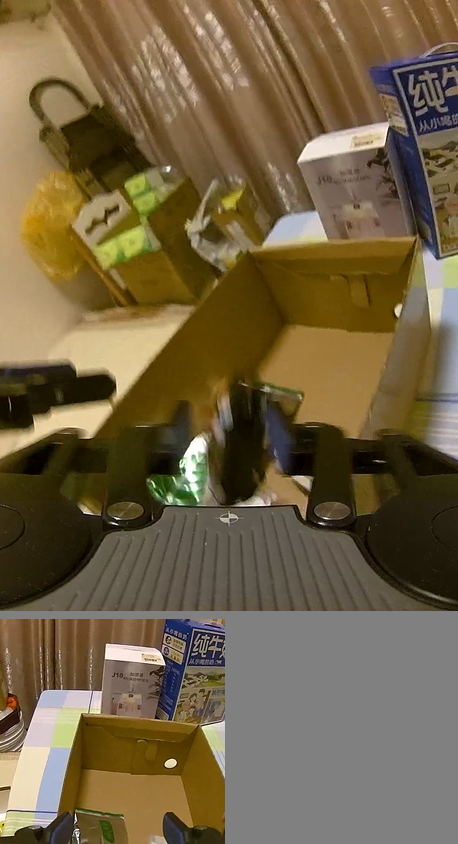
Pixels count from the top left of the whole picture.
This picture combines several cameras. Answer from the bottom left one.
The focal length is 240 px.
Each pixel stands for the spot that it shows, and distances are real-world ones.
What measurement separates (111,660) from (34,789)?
305 mm

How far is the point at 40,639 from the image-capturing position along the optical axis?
1.41 m

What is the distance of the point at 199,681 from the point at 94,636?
1063mm

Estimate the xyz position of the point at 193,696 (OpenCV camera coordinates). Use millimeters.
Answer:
(198, -91, 564)

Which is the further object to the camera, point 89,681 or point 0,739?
point 89,681

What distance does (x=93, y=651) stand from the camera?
1.49 metres

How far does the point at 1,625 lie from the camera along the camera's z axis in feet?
4.32

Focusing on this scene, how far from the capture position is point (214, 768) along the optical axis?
33.2cm

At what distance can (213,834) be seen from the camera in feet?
0.28

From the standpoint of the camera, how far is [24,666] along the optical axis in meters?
1.53

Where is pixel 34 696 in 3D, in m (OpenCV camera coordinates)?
(-0.569, -0.260, 1.669)

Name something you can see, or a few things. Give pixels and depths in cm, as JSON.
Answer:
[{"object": "cardboard box", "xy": [202, 761], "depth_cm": 37.8}]

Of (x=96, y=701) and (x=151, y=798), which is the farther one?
(x=96, y=701)

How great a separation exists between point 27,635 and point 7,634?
139 millimetres

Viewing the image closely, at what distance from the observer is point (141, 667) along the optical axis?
1.660ft

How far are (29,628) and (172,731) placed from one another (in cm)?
136.1

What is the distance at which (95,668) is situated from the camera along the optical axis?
155.7 cm

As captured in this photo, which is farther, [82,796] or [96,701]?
[96,701]
